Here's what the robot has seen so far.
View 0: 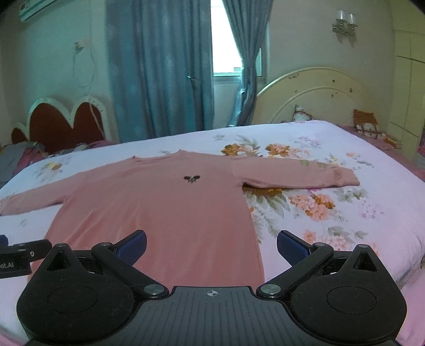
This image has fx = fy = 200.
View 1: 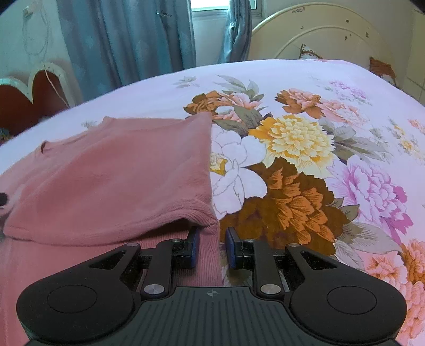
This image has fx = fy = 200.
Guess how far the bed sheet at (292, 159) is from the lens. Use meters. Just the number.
0.22

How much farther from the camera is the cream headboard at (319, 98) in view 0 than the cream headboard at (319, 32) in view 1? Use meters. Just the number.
0.65

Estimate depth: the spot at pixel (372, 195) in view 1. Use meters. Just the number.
0.17

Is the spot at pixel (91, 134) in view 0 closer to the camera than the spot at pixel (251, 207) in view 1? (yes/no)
no

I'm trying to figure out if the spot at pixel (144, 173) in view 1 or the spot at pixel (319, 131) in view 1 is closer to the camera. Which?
spot at pixel (144, 173) in view 1

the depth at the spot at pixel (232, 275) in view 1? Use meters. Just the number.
0.13

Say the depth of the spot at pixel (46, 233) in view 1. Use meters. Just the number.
0.14

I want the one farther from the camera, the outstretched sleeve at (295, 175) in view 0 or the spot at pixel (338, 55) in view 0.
spot at pixel (338, 55) in view 0

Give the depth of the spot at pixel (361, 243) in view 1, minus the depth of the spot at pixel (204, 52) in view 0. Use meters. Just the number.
-1.17

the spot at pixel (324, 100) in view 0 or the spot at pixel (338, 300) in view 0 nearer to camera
spot at pixel (338, 300) in view 0

